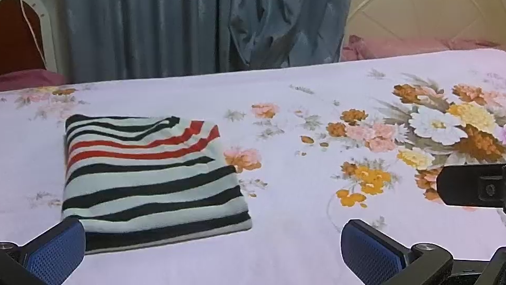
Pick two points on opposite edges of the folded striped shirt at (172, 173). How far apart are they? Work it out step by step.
Actual span ≈ 21.5 cm
Endpoints: (64, 187), (233, 166)
Apparent span = √((233 − 64)² + (187 − 166)²) = 170 px
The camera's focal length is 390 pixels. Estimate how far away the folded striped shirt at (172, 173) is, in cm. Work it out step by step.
Distance = focal length × actual span / apparent span = 390 × 21.5 / 170 = 49.3 cm
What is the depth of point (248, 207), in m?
0.489
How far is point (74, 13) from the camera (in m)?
1.736
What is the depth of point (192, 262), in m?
0.397
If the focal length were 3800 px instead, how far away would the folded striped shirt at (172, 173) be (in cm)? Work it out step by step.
Distance = focal length × actual span / apparent span = 3800 × 21.5 / 170 = 480.6 cm
